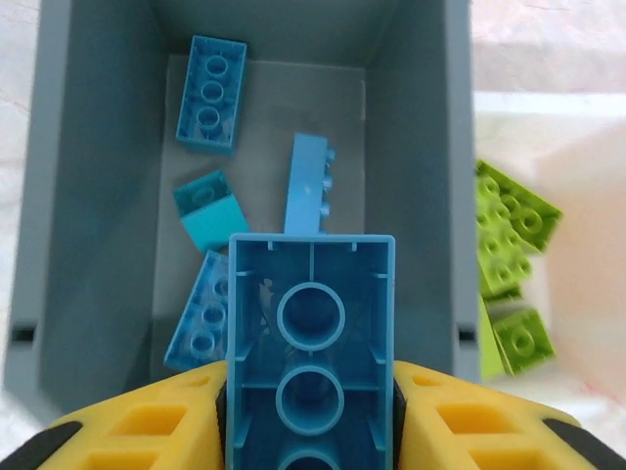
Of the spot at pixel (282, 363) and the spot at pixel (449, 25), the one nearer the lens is the spot at pixel (282, 363).
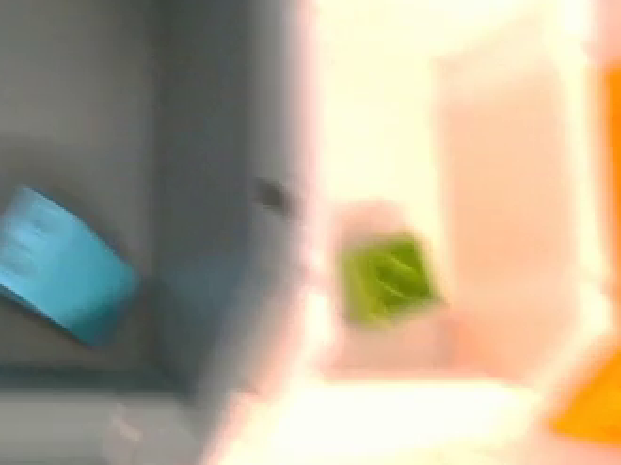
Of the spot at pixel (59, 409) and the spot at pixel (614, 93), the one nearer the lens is the spot at pixel (59, 409).
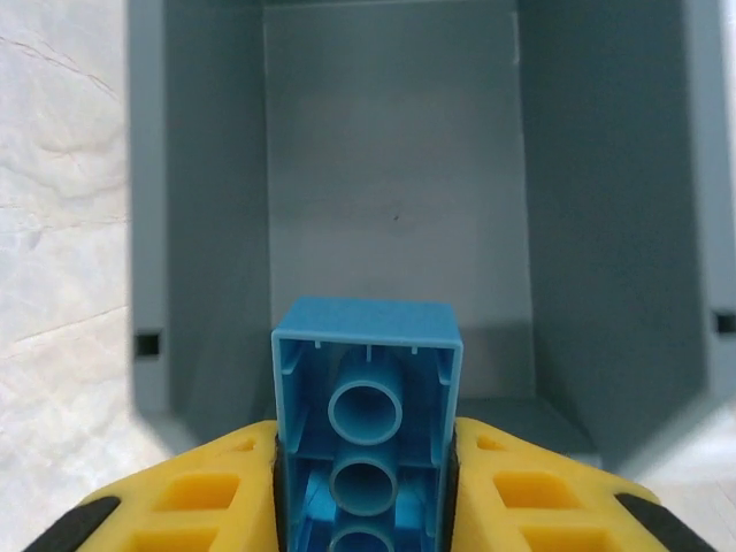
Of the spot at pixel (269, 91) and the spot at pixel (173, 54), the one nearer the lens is the spot at pixel (173, 54).
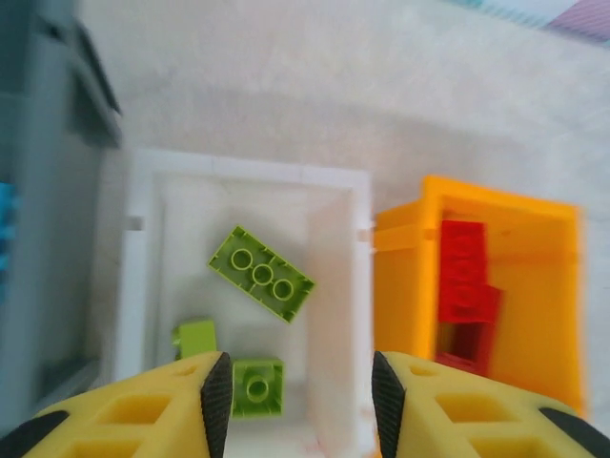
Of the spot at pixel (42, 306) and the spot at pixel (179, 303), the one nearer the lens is the spot at pixel (42, 306).
